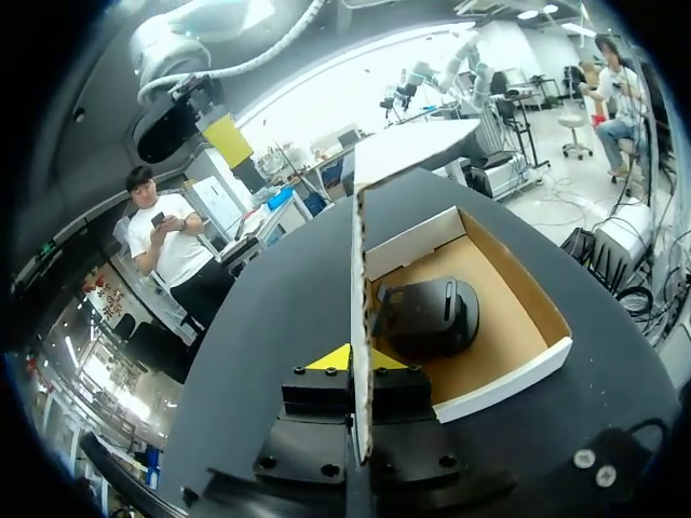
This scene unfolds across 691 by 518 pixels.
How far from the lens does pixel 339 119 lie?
12.224 feet

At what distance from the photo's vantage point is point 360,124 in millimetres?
3783

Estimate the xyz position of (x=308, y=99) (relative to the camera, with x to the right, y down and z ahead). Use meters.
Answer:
(-0.912, -3.232, 3.464)

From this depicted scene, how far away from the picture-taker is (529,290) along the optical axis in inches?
5.49

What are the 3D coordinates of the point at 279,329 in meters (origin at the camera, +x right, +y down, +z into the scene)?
(-0.121, 0.100, 0.338)

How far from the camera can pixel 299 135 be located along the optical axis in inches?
152.87

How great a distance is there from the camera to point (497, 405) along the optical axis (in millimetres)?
113

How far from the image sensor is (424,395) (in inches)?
2.74

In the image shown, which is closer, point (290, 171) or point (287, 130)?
point (287, 130)

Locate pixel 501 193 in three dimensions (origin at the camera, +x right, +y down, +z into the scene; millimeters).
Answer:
(1067, -534, 1354)

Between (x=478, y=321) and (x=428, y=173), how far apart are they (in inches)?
18.12

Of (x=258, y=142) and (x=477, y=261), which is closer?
(x=477, y=261)

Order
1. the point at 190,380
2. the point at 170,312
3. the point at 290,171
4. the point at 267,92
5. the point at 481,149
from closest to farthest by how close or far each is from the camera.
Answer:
the point at 190,380
the point at 481,149
the point at 170,312
the point at 267,92
the point at 290,171

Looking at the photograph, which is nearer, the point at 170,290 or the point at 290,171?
the point at 170,290

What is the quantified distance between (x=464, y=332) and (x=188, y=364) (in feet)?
6.062

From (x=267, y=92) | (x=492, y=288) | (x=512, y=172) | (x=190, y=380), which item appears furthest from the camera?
(x=267, y=92)

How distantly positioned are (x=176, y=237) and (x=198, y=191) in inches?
106.80

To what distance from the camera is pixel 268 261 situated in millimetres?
651

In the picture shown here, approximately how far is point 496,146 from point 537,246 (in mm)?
1835

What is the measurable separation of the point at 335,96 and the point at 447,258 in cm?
458.8

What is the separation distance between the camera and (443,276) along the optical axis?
0.788 feet

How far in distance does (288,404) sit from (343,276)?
0.289m

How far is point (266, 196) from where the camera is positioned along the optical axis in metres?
4.116
